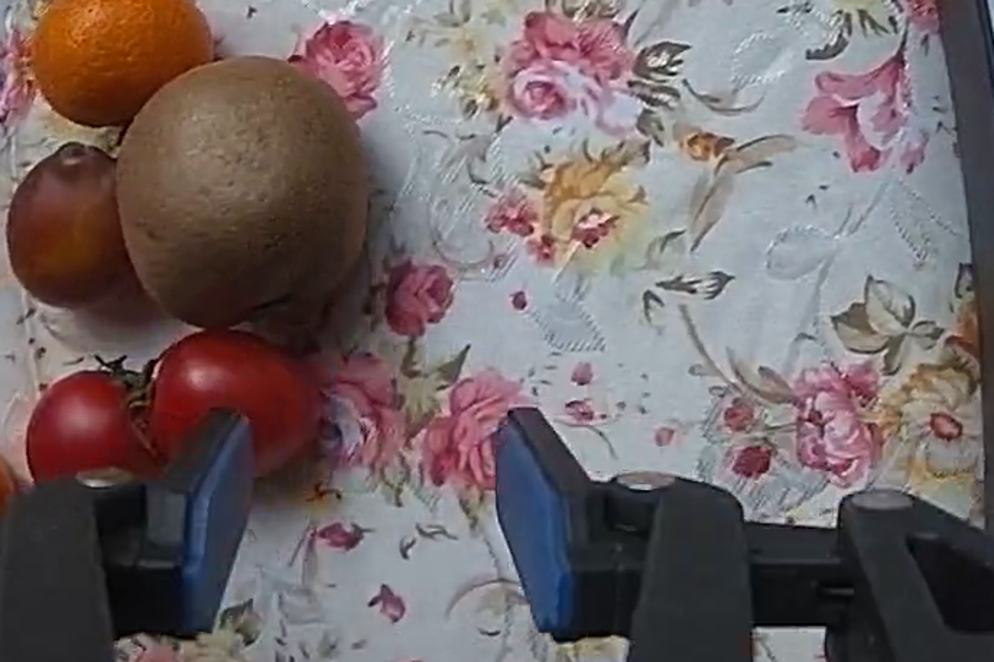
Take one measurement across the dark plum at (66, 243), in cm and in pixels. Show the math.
Physical size ≈ 3.4 cm
Endpoints: (52, 154), (77, 306)
Size in the image = √((77 - 52)² + (306 - 154)²) = 154 px
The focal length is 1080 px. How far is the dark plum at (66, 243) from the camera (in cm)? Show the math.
Depth = focal length · physical size / size in the image = 1080 · 3.4 / 154 = 23.8 cm
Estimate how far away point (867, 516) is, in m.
0.083
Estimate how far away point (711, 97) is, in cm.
22.0
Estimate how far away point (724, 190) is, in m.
0.217
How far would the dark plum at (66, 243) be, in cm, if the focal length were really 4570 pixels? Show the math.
Depth = focal length · physical size / size in the image = 4570 · 3.4 / 154 = 100.9 cm
